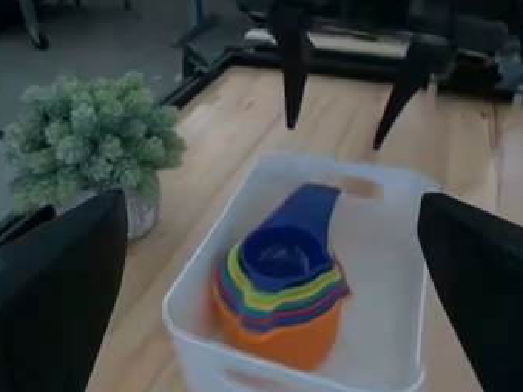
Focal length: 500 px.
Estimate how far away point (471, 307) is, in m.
0.089
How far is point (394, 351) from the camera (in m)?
0.324
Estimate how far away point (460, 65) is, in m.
0.695
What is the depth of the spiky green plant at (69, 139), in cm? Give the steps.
Physical size: about 13.0 cm
Opposite edges: (4, 146), (173, 128)
Size in the image = sqrt((173 - 4)^2 + (146 - 128)^2) = 170 px
Depth = focal length * physical size / size in the image = 500 * 13.0 / 170 = 38.2 cm
